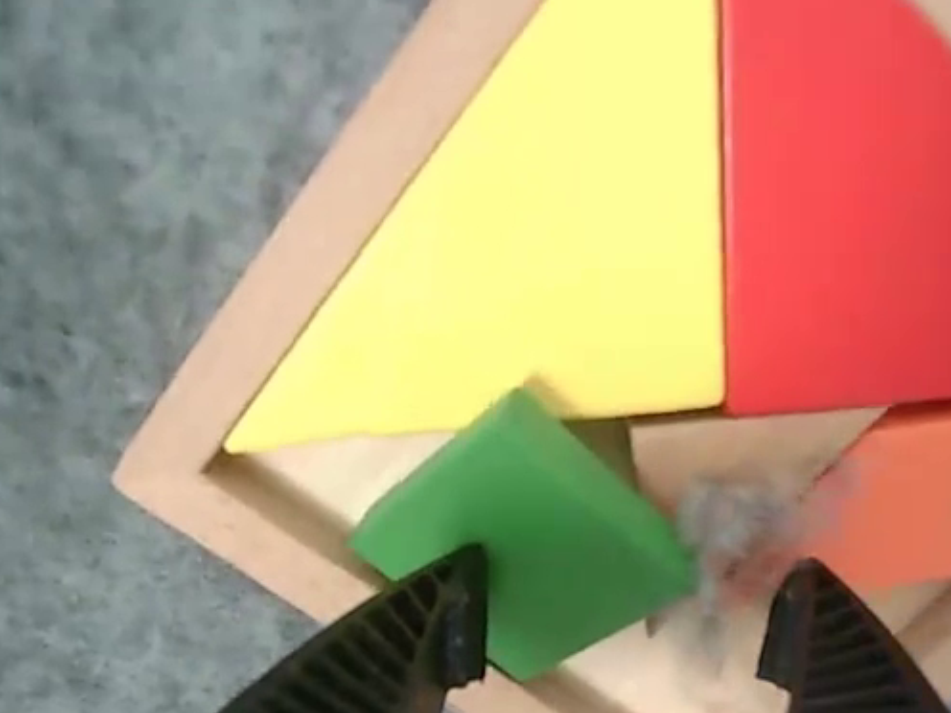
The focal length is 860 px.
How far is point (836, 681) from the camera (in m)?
0.096
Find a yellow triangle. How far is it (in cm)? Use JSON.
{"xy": [547, 255], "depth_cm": 10.9}
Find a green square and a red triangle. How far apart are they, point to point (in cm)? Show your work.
Green square: at (585, 560), depth ~ 11.6 cm
Red triangle: at (921, 255), depth ~ 10.8 cm
Offset in the image plane ~ 5.7 cm
Depth offset = 11.6 - 10.8 = 0.8 cm
Straight-line distance = sqrt(offset in the image plane**2 + depth offset**2) = sqrt(5.7**2 + 0.8**2) = 5.8 cm
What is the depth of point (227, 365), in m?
0.114
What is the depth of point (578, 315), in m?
0.111
